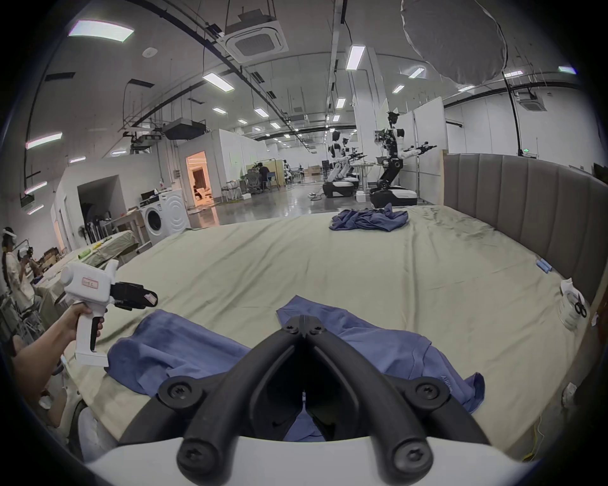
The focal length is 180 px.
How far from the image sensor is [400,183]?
376.7 centimetres

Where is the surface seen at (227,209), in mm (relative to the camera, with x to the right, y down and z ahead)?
(-2270, -1006, 4983)

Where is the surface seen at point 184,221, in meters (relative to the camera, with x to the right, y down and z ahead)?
(-2.088, -0.378, 2.702)

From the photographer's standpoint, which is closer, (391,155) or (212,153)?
(391,155)

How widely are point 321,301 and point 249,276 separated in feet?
0.741

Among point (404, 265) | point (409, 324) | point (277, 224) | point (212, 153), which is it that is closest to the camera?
point (409, 324)

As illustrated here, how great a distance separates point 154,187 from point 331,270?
337.47 inches

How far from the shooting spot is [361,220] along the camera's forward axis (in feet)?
2.399

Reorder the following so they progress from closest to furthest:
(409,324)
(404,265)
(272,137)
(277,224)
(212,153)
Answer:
1. (409,324)
2. (404,265)
3. (277,224)
4. (212,153)
5. (272,137)

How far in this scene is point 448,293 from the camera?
304 mm

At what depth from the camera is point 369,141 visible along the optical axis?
526.1 centimetres

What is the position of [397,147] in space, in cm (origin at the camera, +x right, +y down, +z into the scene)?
(130.4, -133.1, 205.2)

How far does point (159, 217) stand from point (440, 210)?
3402 millimetres

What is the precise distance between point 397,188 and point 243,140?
292.32 inches

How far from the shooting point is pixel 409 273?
0.397 m

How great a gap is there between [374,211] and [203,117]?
28.622 feet

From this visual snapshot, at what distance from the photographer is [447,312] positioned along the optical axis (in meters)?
0.260

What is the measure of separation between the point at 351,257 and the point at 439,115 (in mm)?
2871

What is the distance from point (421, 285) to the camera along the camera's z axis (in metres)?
0.349

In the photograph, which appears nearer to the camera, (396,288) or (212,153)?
(396,288)

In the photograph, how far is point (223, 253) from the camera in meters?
0.665

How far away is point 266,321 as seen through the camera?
322mm

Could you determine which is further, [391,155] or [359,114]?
[359,114]
